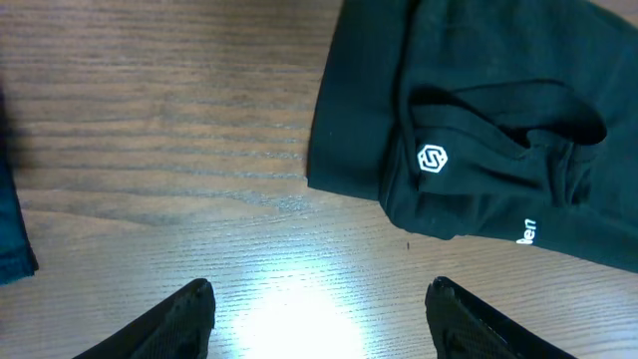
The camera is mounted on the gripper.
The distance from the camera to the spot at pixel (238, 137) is 21.3 cm.
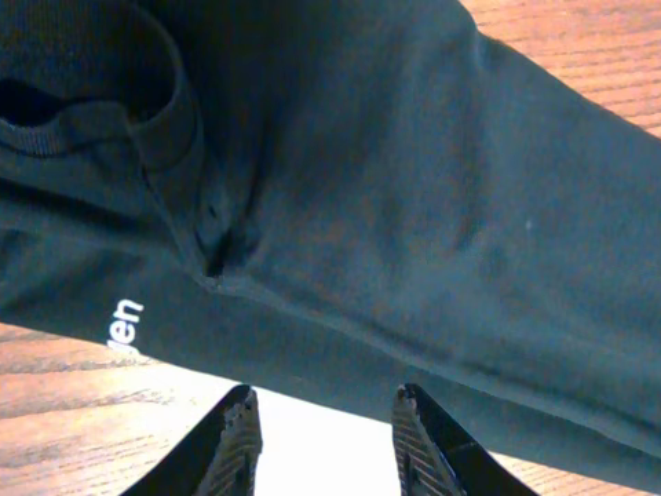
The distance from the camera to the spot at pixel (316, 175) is 18.0 cm.
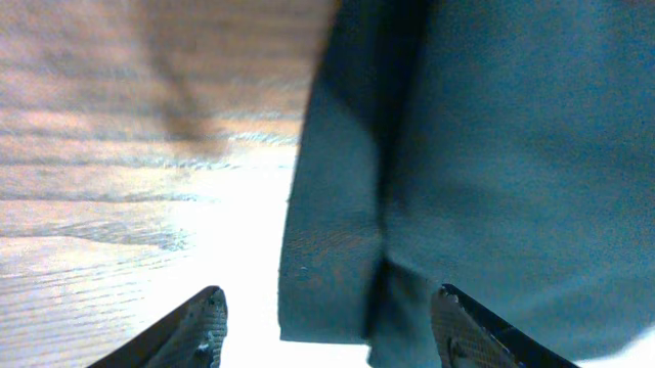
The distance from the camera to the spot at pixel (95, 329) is 14.4 cm.
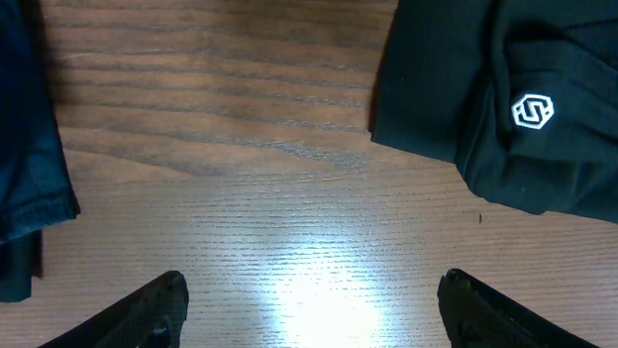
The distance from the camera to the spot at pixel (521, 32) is 16.7 cm.
